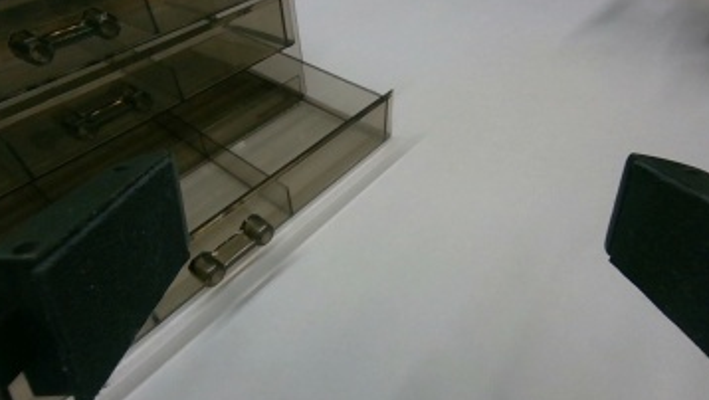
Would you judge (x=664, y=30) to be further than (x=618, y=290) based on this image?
Yes

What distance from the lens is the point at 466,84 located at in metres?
0.289

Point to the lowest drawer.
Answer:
(272,161)

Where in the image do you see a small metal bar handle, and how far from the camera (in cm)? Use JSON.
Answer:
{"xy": [234, 246], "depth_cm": 17.4}

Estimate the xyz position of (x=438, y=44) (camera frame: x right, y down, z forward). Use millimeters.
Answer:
(67, -123, 334)

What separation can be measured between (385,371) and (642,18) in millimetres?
374

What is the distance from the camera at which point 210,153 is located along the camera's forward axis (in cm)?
23.0

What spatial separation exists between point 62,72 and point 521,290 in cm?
19.7

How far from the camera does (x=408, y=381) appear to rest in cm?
14.7

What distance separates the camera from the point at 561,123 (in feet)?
0.819

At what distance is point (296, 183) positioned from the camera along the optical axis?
0.637 ft

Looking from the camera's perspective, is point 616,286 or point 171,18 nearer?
point 616,286

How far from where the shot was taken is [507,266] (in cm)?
17.9

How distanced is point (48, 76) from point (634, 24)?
0.404 meters

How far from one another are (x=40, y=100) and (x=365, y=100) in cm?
14.4

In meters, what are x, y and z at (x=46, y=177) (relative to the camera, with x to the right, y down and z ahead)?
(-0.126, -0.009, 0.178)

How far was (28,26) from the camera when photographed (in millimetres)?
150

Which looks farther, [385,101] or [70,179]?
[385,101]

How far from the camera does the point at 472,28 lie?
353mm
